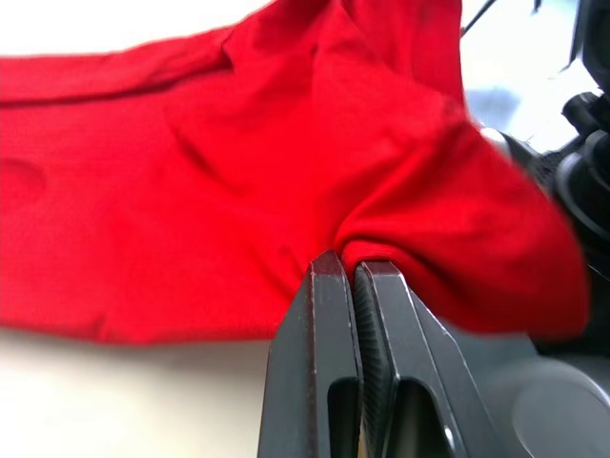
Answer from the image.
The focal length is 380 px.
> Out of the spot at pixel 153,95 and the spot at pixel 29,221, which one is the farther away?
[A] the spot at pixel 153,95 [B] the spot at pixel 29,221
A
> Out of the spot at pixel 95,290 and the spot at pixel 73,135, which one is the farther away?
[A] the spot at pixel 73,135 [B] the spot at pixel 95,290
A
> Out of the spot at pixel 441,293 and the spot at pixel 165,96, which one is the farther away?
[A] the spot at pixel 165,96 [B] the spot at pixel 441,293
A
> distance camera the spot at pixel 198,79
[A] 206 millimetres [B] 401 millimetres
A
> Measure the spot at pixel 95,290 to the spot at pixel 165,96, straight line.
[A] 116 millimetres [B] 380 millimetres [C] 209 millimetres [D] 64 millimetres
A
